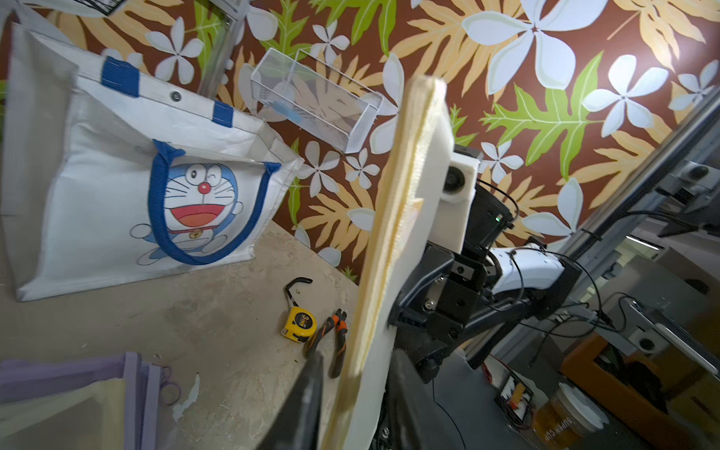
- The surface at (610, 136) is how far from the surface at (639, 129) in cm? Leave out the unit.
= 5
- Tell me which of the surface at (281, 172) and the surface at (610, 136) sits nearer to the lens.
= surface at (281, 172)
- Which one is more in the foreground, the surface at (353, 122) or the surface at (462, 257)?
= surface at (462, 257)
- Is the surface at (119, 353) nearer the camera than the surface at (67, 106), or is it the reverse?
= surface at (67, 106)
